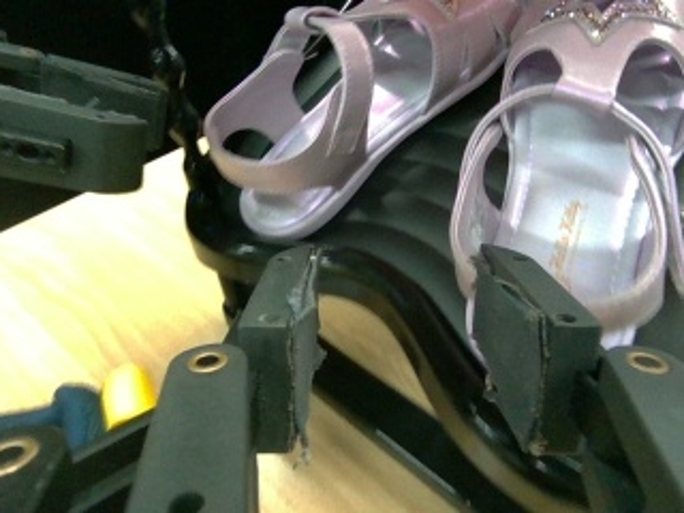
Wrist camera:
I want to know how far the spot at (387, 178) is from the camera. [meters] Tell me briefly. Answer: The estimated depth of the spot at (387, 178) from the camera is 0.223 meters.
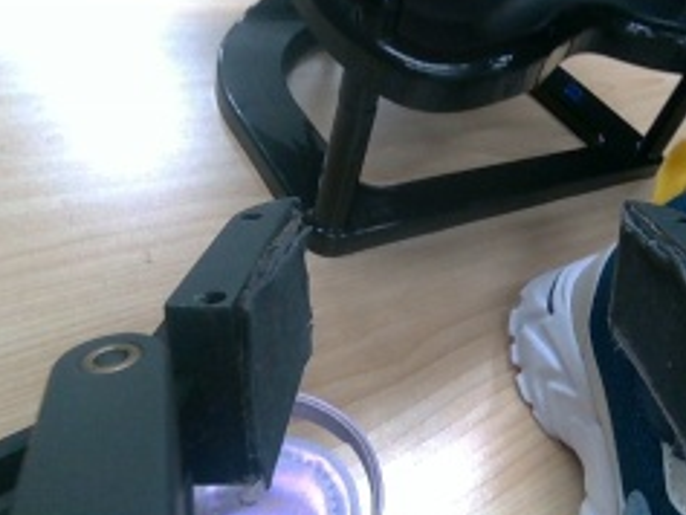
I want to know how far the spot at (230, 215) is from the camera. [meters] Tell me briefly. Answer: The estimated depth of the spot at (230, 215) from the camera is 0.303 meters.
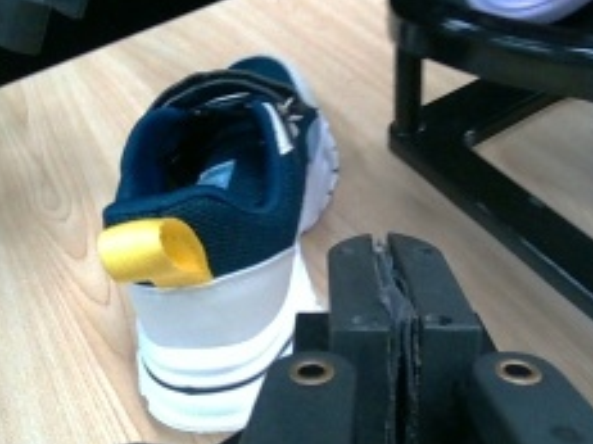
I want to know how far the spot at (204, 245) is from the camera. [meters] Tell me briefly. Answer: The estimated depth of the spot at (204, 245) from the camera is 0.186 meters.
